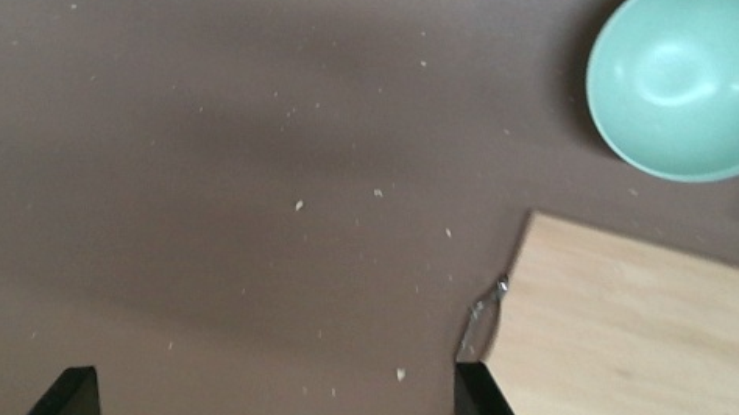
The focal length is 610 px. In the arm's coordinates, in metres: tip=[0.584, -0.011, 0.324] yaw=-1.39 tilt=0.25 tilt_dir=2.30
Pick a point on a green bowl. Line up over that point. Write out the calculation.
Green bowl: pixel (700, 66)
Going straight down, the gripper lands at: (388, 131)
Offset right in the image ≈ 0.211 m
Offset up in the image ≈ 0.054 m
Image right, in the arm's axes = (cos(yaw), sin(yaw)) = (cos(-1.39), sin(-1.39)) = (0.180, -0.984)
Image up, in the arm's axes = (-sin(yaw), cos(yaw)) = (0.984, 0.180)
Move = offset right × image right + offset up × image up = 0.211 × (0.180, -0.984) + 0.054 × (0.984, 0.180) = (0.091, -0.198) m
Goal = tip + move = (0.584, -0.011) + (0.091, -0.198) = (0.675, -0.209) m
Distance to move = √(0.091² + (-0.198)²) = 0.218 m
Already lined up (within 0.02 m)? 0.218 ≥ 0.02, so no
